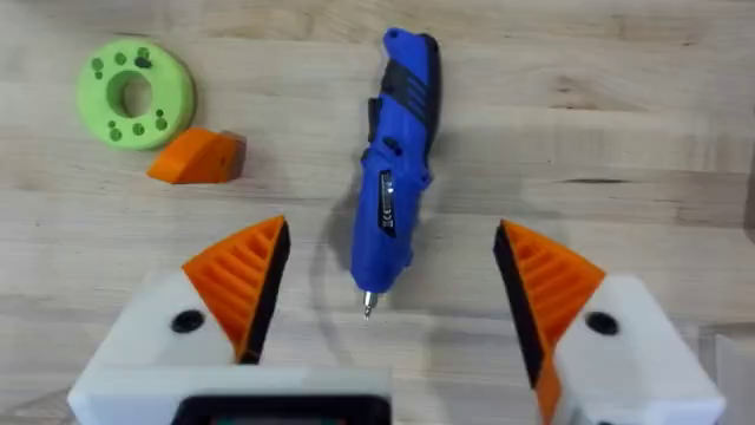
**longest dimension the blue screwdriver at (405, 110)
A. 9 centimeters
B. 20 centimeters**
B

**What's the distance from my viewpoint to the blue screwdriver at (405, 110)?
A. 48 centimeters
B. 32 centimeters**
B

**Depth to the round green disc at (130, 58), please.
A. 58 centimeters
B. 164 centimeters
C. 97 centimeters
D. 34 centimeters**
D

**Can you estimate how wide the round green disc at (130, 58) actually is?
A. 9 centimeters
B. 5 centimeters**
A

**What gripper opening do I need for the blue screwdriver at (405, 110)?
A. 11 centimeters
B. 23 centimeters
C. 5 centimeters
D. 49 centimeters**
C

**What's the straight distance from the blue screwdriver at (405, 110) over to the round green disc at (130, 58)?
A. 22 centimeters
B. 10 centimeters**
A

